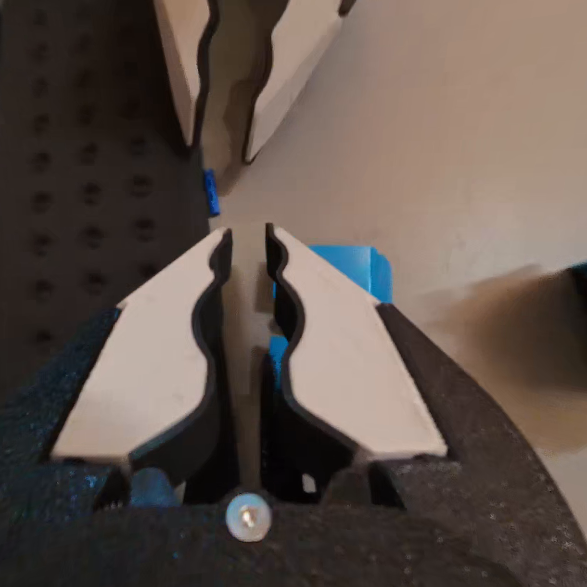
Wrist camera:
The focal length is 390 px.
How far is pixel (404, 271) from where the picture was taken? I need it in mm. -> Somewhere near 187 millimeters.
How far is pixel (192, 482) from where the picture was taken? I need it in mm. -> Somewhere near 152 millimeters.
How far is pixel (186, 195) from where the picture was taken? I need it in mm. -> Somewhere near 176 millimeters.
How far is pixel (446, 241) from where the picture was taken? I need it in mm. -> Somewhere near 190 millimeters.
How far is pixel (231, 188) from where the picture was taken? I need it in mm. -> Somewhere near 192 millimeters.
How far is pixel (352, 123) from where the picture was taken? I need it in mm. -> Somewhere near 200 millimeters.
